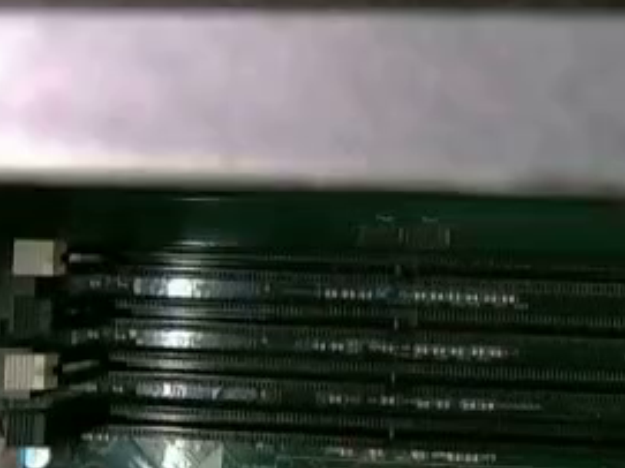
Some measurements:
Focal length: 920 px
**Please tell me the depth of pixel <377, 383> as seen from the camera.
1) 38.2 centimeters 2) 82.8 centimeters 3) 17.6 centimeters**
3

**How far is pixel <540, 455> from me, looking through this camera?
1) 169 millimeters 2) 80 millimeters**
1

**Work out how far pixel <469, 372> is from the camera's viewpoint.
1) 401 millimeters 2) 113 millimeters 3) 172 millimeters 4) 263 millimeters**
3

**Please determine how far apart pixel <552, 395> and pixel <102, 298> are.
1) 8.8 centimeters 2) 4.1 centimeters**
1

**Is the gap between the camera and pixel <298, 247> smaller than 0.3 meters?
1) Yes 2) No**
1

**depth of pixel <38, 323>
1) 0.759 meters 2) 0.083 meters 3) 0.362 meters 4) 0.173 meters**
4

